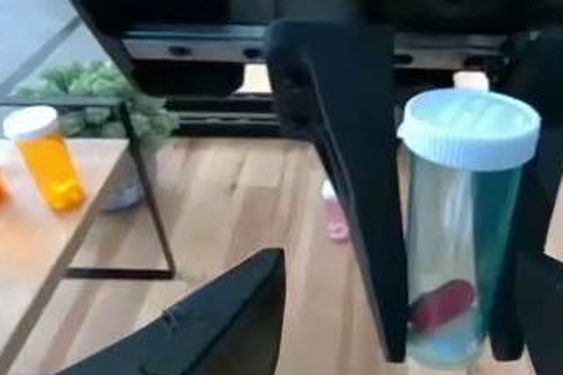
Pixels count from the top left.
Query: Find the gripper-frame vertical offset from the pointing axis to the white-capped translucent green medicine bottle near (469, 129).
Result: 3.1 cm up
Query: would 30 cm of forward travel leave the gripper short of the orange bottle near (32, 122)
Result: No
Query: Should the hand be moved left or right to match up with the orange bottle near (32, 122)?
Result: Left
